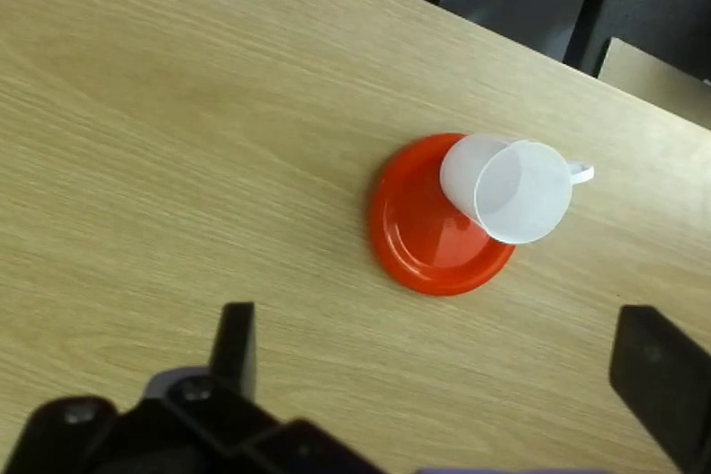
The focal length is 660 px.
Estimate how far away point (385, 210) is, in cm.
53.5
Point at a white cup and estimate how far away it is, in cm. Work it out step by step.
Position in the image: (509, 180)
Edge pixels: (444, 156), (565, 213)
Apparent size = √((565 - 444)² + (213 - 156)²) = 134 px
True size ≈ 10.3 cm
Depth = focal length · true size / apparent size = 660 · 10.3 / 134 = 50.7 cm
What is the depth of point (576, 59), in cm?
76.5
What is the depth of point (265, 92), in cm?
51.0
